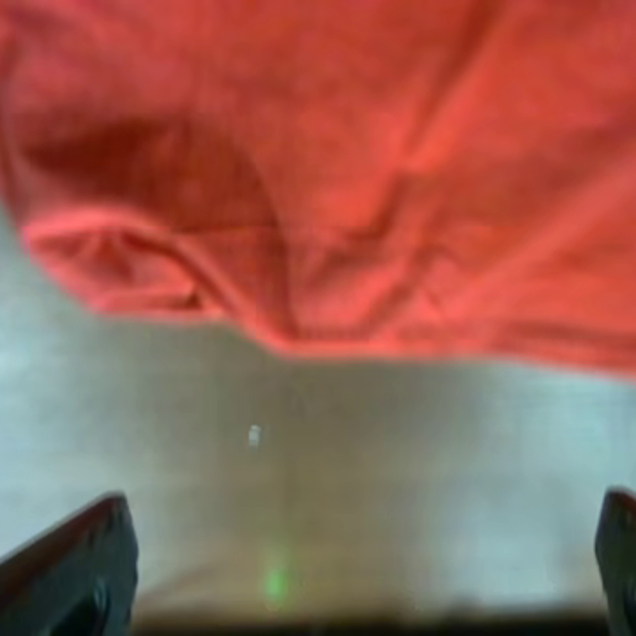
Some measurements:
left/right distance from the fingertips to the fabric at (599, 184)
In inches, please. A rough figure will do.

right 3 inches

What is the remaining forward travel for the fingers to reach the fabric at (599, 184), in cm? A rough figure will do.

about 14 centimeters

